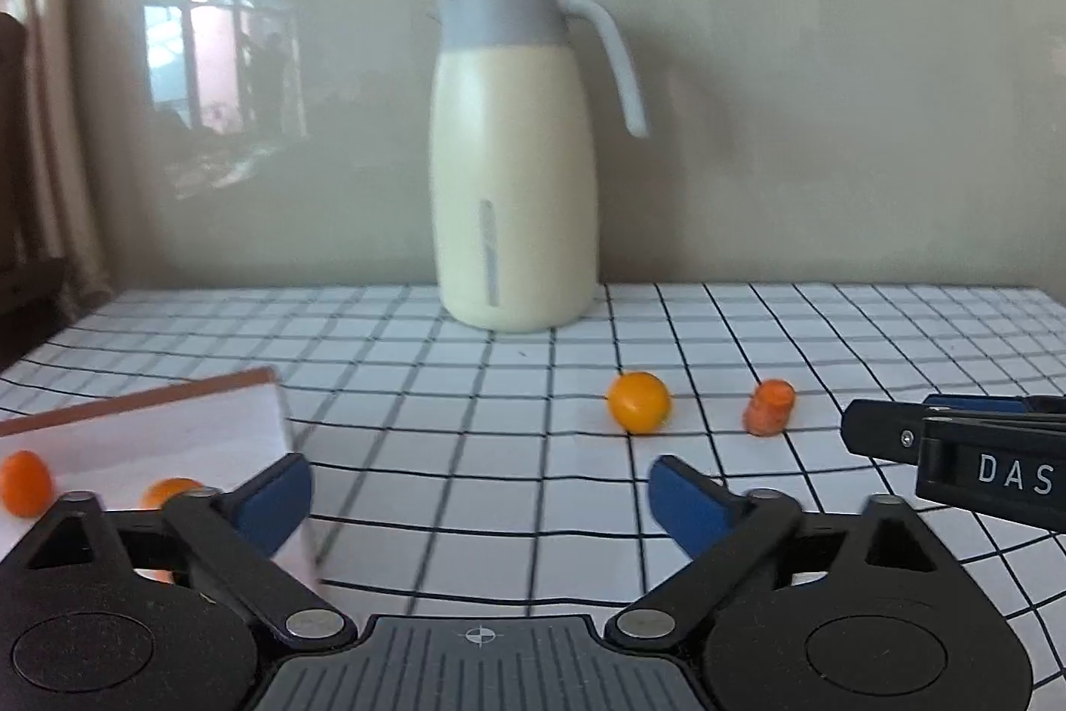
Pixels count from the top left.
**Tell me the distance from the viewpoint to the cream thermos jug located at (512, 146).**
I'd estimate 15.1 inches.

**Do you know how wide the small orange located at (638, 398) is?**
I'd put it at 1.4 inches.

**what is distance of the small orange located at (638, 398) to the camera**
It's roughly 11.7 inches from the lens.

